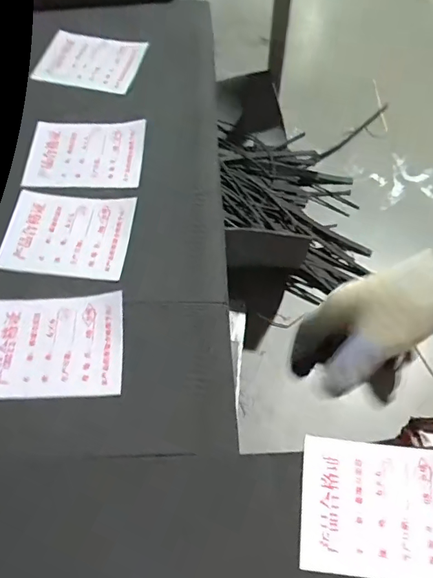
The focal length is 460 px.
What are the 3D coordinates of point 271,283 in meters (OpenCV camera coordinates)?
(0.167, -0.017, 1.394)

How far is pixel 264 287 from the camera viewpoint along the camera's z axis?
1397 millimetres

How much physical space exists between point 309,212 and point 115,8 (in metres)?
1.081

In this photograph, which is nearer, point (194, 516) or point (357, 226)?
point (194, 516)

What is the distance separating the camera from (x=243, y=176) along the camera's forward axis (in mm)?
1462

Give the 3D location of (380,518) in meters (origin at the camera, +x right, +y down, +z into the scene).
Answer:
(0.101, 0.141, 0.281)

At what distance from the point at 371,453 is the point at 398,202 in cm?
143.6

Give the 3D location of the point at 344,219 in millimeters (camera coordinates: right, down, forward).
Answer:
(424, -230, 1505)

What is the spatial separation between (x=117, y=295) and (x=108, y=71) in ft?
0.876

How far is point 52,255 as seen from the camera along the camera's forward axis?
36.9cm

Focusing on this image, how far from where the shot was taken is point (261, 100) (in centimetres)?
151.6

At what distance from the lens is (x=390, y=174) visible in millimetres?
1595

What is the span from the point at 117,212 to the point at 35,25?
283mm

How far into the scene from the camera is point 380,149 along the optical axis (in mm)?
1636

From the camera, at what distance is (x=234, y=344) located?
3.844 ft

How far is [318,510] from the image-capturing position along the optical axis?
28.3 cm

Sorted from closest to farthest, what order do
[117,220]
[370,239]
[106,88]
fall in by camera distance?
[117,220], [106,88], [370,239]

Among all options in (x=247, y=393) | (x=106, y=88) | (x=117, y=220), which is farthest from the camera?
(x=247, y=393)

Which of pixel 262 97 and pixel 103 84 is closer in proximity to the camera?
pixel 103 84

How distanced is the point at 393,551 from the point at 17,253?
343 mm

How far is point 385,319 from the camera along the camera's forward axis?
29.4cm

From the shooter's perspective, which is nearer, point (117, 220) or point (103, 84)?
point (117, 220)

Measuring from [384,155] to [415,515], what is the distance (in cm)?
154.4
